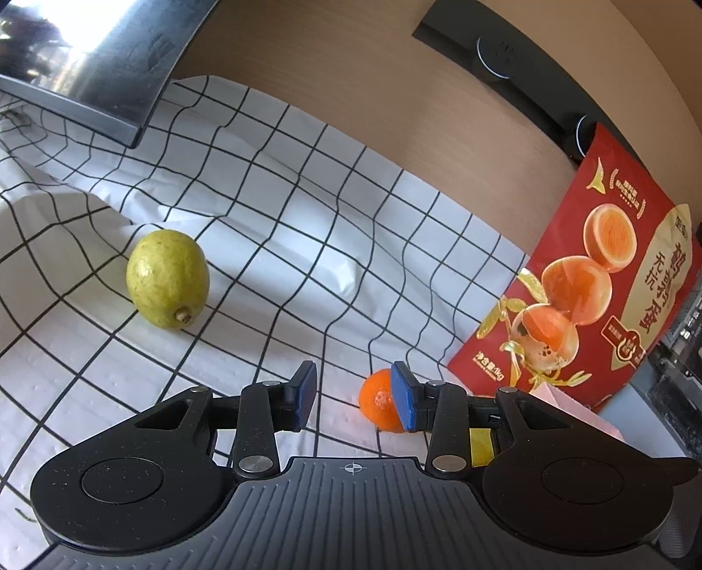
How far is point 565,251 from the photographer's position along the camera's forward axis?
287 mm

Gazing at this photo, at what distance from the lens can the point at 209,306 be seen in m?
0.24

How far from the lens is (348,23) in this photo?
0.27m

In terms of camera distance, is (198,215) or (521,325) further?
(521,325)

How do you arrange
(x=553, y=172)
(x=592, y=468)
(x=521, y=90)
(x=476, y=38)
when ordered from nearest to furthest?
(x=592, y=468) < (x=476, y=38) < (x=521, y=90) < (x=553, y=172)

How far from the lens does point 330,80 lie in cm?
29.4

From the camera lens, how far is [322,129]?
315mm

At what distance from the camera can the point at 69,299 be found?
0.15 m

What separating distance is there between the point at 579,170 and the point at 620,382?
27.0 centimetres

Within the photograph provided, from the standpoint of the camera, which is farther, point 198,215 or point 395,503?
point 198,215

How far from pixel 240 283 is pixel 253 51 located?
25.1 cm

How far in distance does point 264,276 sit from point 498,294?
286 millimetres

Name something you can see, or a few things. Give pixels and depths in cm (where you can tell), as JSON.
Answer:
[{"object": "checked cloth", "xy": [307, 184], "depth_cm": 30.4}, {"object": "dark monitor", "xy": [101, 57]}, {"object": "orange mandarin", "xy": [381, 400], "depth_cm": 20.9}, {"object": "yellow-green lemon", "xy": [168, 279], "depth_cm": 17.0}]

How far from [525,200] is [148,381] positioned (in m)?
0.41

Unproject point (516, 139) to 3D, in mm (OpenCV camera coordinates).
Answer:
(191, -173, 317)

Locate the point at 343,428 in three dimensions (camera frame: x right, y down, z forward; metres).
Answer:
(-0.006, 0.094, 0.209)

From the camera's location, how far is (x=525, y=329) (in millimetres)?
317

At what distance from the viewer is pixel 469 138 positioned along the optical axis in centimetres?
32.0
